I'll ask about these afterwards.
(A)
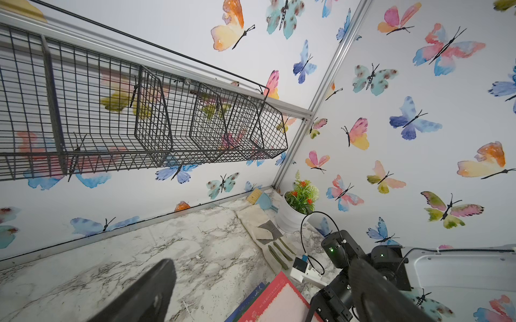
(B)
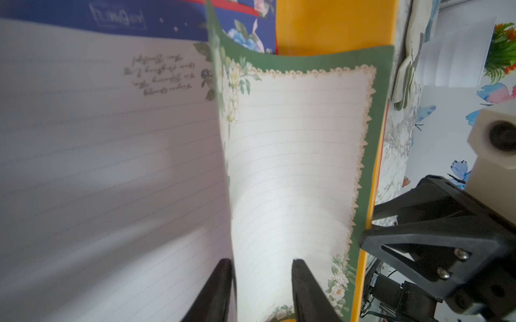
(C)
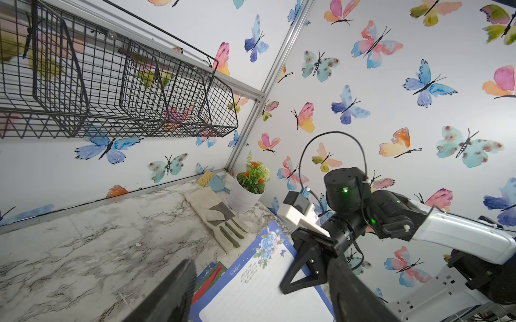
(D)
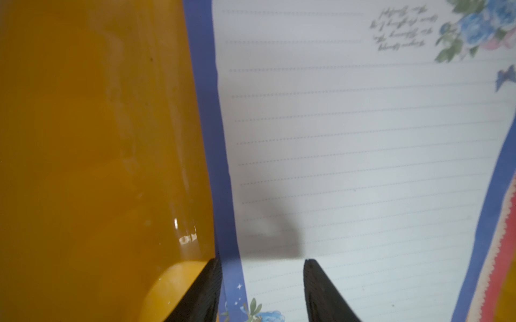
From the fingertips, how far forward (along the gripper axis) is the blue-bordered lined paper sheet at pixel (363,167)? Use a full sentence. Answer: The approach depth from the fingertips to the blue-bordered lined paper sheet at pixel (363,167) is about 2.0 cm.
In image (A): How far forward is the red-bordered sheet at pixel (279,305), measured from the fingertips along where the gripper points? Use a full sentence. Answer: Measured along the approach axis, the fingertips are short of the red-bordered sheet at pixel (279,305) by 16.0 cm.
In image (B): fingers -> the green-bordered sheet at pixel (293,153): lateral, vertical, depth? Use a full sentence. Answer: Expressed in the hand's own frame, the displacement to the green-bordered sheet at pixel (293,153) is 2.2 cm right, 3.9 cm up and 4.9 cm forward.
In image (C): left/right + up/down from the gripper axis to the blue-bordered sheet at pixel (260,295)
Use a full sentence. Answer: To aim the arm at the blue-bordered sheet at pixel (260,295), jog it 0.1 cm left and 18.1 cm down.
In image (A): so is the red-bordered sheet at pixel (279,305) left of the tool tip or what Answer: No.
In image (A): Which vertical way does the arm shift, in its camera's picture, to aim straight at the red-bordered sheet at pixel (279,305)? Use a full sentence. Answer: For the jaws to point directly at the red-bordered sheet at pixel (279,305), the camera frame direction is down.
